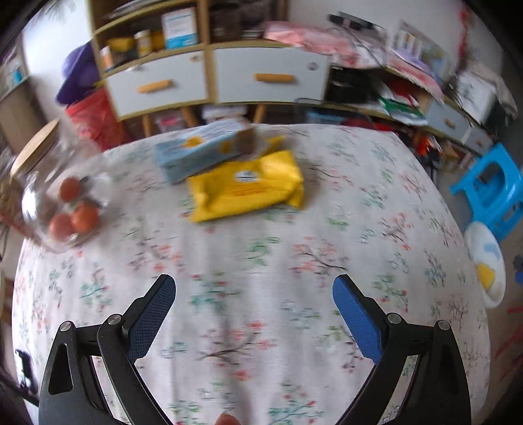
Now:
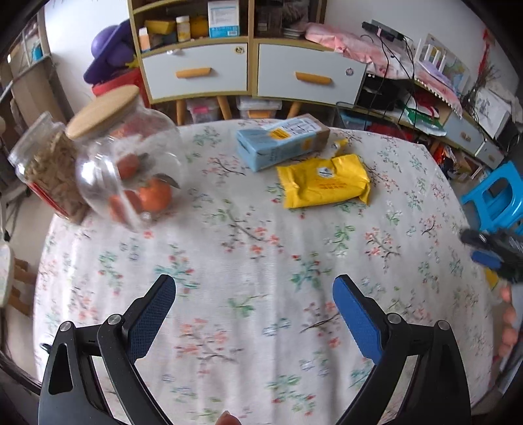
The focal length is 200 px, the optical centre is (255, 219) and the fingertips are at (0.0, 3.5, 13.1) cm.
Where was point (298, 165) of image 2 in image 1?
[211, 172]
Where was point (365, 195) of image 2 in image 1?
[297, 198]
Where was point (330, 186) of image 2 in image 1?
[248, 192]
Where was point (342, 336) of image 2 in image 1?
[254, 369]
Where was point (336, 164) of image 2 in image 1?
[261, 166]
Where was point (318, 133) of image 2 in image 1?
[239, 133]
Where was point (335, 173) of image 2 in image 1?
[259, 175]
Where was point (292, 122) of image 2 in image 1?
[211, 126]
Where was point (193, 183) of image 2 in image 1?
[117, 202]
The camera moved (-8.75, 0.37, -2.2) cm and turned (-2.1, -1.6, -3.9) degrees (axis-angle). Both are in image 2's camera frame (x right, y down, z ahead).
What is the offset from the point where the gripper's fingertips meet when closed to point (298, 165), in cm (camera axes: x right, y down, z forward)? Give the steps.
Match in image 1: (211, 172)
Lens distortion: small
With the camera's turn undone = (211, 172) rotated by (2.1, 1.6, 3.9) degrees = (220, 162)
Parallax in x = 220 - 298 = -78 px
Pixels from centre = 220 - 255 = -35 px
Depth = (focal length * move right - pixels from centre * move ahead) / parallax = (200 * (-8.75) - (-35) * (-2.2)) / (-78) = (-1750 - 77) / (-78) = -1827 / (-78) = 23.4 cm
Right of the camera: about 5.3 cm
Down from the camera: about -6.7 cm
Offset = (right, down, depth) - fingertips = (5.3, -6.7, 23.4) - (0.0, 3.5, 13.1) = (5.3, -10.2, 10.3) cm
If I closed now, would that point be between the fingertips? no
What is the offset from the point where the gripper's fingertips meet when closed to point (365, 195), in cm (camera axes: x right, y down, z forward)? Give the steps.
Match in image 1: (297, 198)
Lens distortion: too large to triangulate
Estimated depth: about 21.8 cm
Right of the camera: about 13.5 cm
Down from the camera: about -2.9 cm
Offset = (right, down, depth) - fingertips = (13.5, -2.9, 21.8) - (0.0, 3.5, 13.1) = (13.5, -6.4, 8.7) cm
If I closed now, would that point be between the fingertips? no
